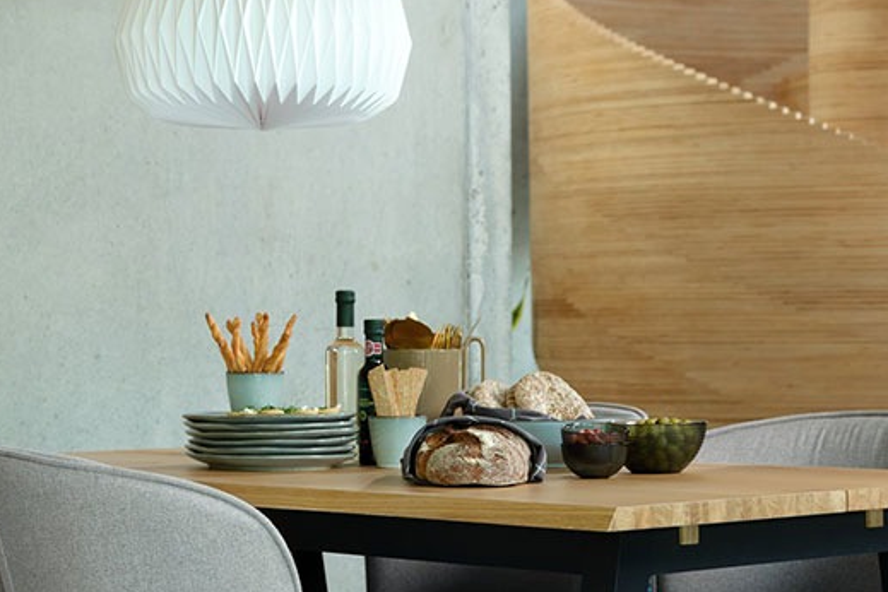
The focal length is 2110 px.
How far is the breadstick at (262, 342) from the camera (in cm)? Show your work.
Edges: (259, 312), (264, 373)
True size ≈ 10.7 cm
Size in the image = √((264 - 259)² + (373 - 312)²) = 61 px
Depth = focal length × true size / size in the image = 2110 × 10.7 / 61 = 370.1 cm
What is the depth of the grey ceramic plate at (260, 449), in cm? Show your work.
Edges: (187, 449), (355, 449)
True size ≈ 27.0 cm
Size in the image = 355 - 187 = 168 px
Depth = focal length × true size / size in the image = 2110 × 27.0 / 168 = 339.1 cm
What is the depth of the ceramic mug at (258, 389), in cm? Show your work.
Edges: (226, 391), (283, 391)
True size ≈ 9.8 cm
Size in the image = 283 - 226 = 57 px
Depth = focal length × true size / size in the image = 2110 × 9.8 / 57 = 362.8 cm
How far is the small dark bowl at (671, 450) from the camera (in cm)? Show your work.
Edges: (626, 446), (702, 446)
True size ≈ 11.3 cm
Size in the image = 702 - 626 = 76 px
Depth = focal length × true size / size in the image = 2110 × 11.3 / 76 = 313.7 cm
